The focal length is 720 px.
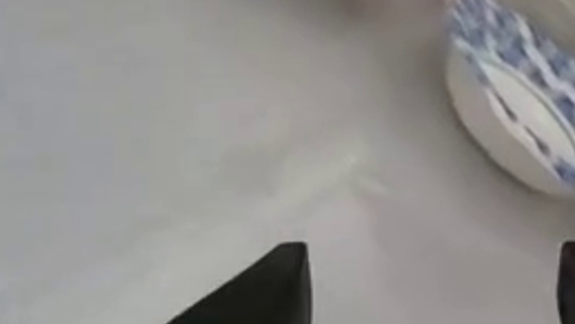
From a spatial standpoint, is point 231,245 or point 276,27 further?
point 276,27

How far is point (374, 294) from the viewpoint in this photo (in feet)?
0.966

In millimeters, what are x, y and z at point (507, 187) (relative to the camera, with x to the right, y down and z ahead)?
(135, 16, 430)

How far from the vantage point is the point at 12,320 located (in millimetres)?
200

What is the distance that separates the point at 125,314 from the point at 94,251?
0.073ft

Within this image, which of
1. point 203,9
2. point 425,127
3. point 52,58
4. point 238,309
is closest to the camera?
point 238,309

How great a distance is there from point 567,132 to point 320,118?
10.31 inches

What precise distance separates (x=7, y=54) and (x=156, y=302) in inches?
4.12

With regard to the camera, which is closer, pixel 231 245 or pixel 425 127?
pixel 231 245

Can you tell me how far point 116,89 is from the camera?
28.4 cm

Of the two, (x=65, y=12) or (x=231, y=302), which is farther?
(x=65, y=12)

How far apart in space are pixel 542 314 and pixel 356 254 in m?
0.123

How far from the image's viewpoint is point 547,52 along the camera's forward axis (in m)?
0.542

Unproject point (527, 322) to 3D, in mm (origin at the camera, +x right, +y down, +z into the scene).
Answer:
(119, 80, 347)

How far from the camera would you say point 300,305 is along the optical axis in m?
0.093

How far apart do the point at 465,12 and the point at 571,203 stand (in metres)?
0.150

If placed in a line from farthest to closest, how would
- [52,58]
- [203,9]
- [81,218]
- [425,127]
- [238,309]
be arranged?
[425,127] > [203,9] > [52,58] > [81,218] > [238,309]

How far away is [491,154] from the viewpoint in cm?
42.8

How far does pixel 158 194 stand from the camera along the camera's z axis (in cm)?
26.2

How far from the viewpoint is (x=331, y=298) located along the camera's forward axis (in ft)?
0.909

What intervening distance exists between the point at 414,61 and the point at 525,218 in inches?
5.01

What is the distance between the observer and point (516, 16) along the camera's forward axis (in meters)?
0.533

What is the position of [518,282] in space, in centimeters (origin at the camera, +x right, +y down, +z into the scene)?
(12.1, 6.3, 36.5)
